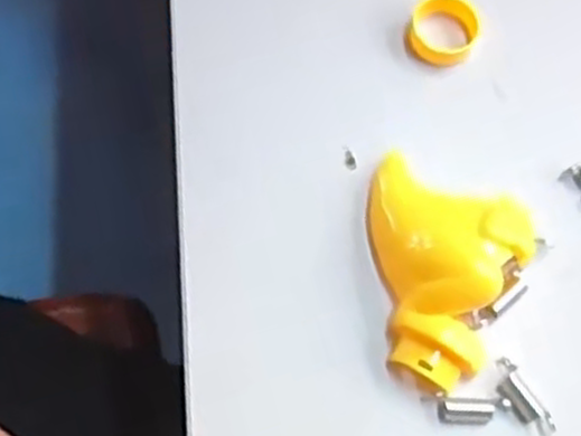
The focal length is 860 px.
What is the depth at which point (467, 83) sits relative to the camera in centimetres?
32.0

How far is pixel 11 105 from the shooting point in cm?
121.7

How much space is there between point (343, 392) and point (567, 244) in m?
0.094

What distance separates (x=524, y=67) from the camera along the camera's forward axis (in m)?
0.325

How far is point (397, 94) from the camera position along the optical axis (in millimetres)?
316

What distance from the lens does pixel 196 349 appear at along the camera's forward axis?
11.52 inches

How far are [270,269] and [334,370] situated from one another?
4.1 centimetres

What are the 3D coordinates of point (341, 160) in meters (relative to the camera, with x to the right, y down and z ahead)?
(0.019, -0.021, 0.308)

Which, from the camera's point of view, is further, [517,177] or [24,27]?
[24,27]

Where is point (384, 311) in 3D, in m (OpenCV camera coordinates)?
(0.032, 0.032, 0.294)

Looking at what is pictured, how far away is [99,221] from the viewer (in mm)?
1216

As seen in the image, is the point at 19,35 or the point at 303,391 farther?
the point at 19,35

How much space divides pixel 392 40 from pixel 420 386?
128mm

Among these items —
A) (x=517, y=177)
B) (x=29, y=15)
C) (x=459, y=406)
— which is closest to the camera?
(x=459, y=406)

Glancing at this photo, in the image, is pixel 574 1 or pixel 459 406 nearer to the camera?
pixel 459 406

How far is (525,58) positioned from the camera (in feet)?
1.073

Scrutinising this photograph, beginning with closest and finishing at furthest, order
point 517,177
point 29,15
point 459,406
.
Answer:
point 459,406
point 517,177
point 29,15

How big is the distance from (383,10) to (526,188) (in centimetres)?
8.9

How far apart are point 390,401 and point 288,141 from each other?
0.323ft

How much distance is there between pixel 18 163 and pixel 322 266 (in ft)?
3.307

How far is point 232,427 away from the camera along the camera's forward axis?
0.286 meters

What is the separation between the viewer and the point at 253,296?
0.297 m

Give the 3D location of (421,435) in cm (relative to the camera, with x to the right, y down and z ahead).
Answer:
(4.3, 7.0, 27.9)
